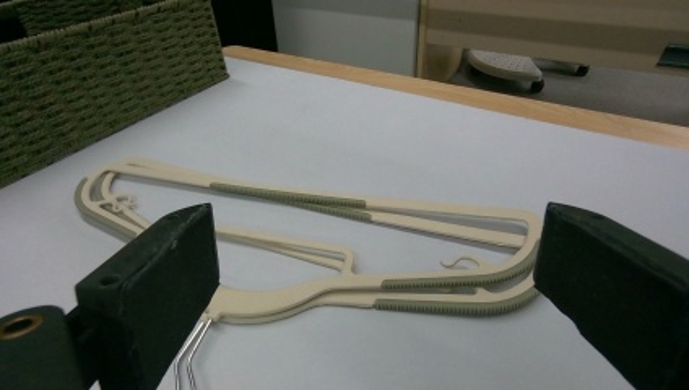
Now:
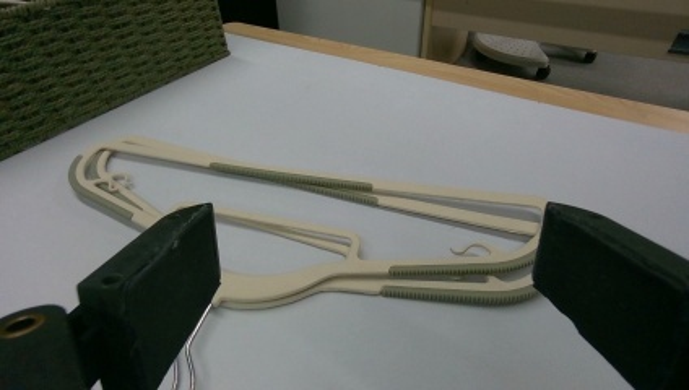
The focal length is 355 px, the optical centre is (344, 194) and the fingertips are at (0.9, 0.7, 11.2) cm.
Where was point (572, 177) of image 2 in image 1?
[558, 191]
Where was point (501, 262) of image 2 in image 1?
[490, 274]
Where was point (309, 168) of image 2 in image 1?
[305, 186]
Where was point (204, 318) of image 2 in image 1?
[204, 333]
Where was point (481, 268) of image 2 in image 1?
[470, 280]
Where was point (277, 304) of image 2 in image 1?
[274, 319]
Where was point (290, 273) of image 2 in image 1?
[286, 288]
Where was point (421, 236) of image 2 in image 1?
[413, 250]
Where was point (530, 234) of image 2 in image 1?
[517, 247]
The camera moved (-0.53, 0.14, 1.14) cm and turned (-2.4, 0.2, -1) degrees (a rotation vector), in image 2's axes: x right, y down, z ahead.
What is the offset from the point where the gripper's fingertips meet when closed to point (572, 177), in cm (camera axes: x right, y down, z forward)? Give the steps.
Same point in image 1: (558, 191)
Lens distortion: small
With the camera's turn undone = (558, 191) rotated by (2.4, -0.2, 1) degrees = (557, 180)
Disparity in x = 557 - 572 = -15 px
Pixels from centre = 557 - 344 = 213 px
Depth = (focal length · move right - pixels from centre · move ahead) / disparity = (355 · (-0.53) - 213 · 1.14) / (-15) = (-188.15 - 242.82) / (-15) = -430.97 / (-15) = 28.7 cm
Right of the camera ≈ 18.7 cm
Down from the camera ≈ -1.4 cm
Offset = (right, down, depth) - fingertips = (18.7, -1.4, 28.7) - (0.9, 0.7, 11.2) = (17.8, -2.1, 17.5) cm
Between the fingers? no
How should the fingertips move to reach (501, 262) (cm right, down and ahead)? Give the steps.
Same point in image 1: (490, 274)
Lens distortion: small
With the camera's turn undone = (490, 274) rotated by (2.4, -0.2, 1) degrees = (486, 261)
Disparity in x = 486 - 501 = -15 px
Pixels from centre = 486 - 344 = 142 px
Depth = (focal length · move right - pixels from centre · move ahead) / disparity = (355 · (-0.53) - 142 · 1.14) / (-15) = (-188.15 - 161.88) / (-15) = -350.03 / (-15) = 23.3 cm
Right of the camera = (x - centre x) · depth / focal length = (501 - 344) · 23.3 / 355 = 10.3 cm
Down from the camera = (y - centre y) · depth / focal length = (262 - 194) · 23.3 / 355 = 4.5 cm
Offset = (right, down, depth) - fingertips = (10.3, 4.5, 23.3) - (0.9, 0.7, 11.2) = (9.4, 3.8, 12.1) cm
Between the fingers? no
